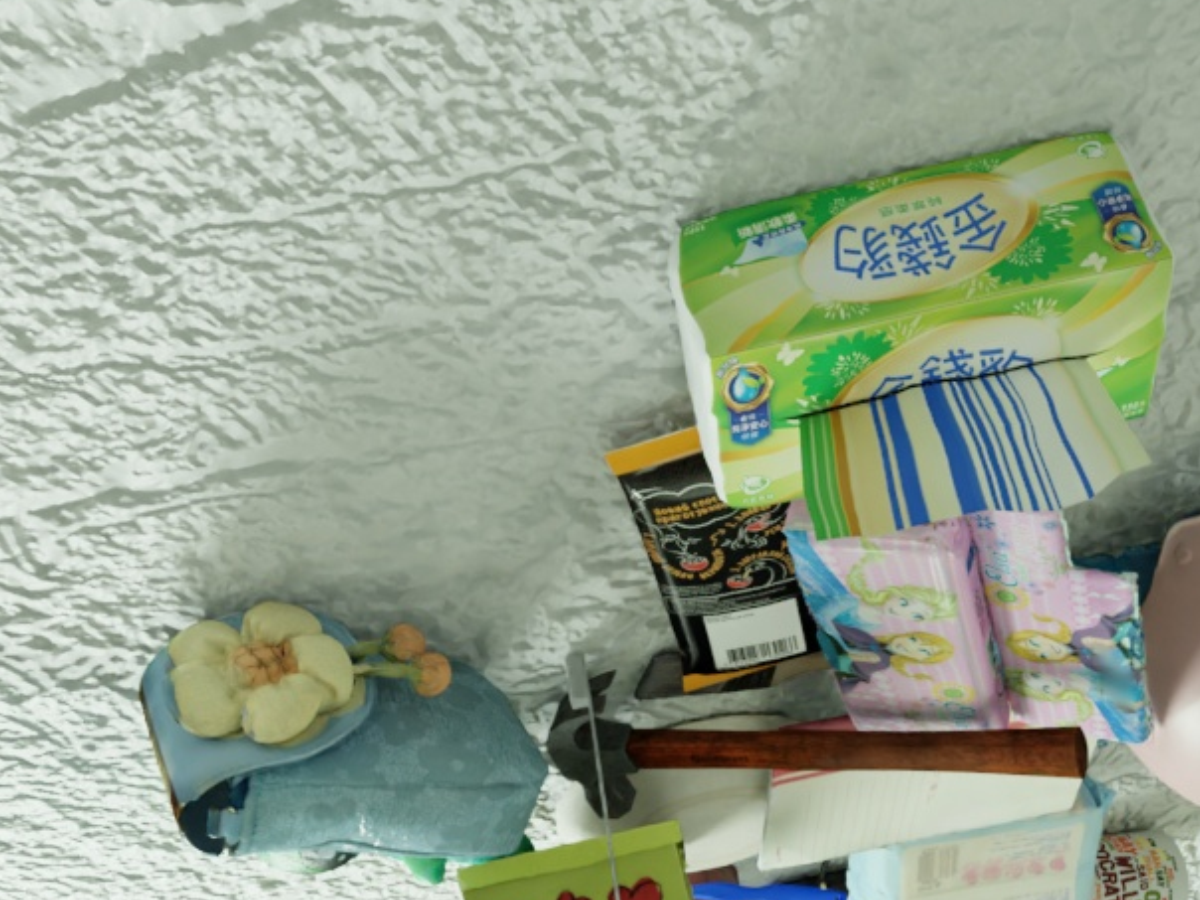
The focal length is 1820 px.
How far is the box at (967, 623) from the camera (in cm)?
89.9
